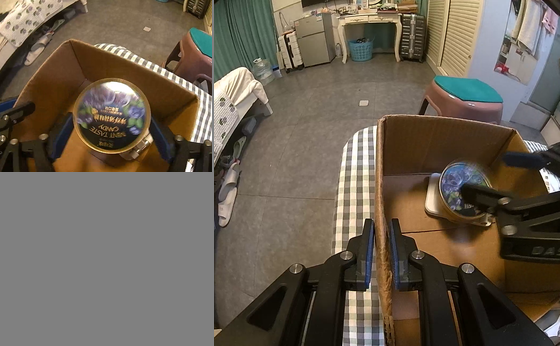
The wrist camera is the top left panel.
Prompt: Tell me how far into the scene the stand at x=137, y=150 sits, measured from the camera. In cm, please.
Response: 14.5 centimeters

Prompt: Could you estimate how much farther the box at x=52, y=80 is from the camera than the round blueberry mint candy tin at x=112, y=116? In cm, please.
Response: 6.3 centimeters

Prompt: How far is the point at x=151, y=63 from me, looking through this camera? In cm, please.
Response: 24.9 centimeters

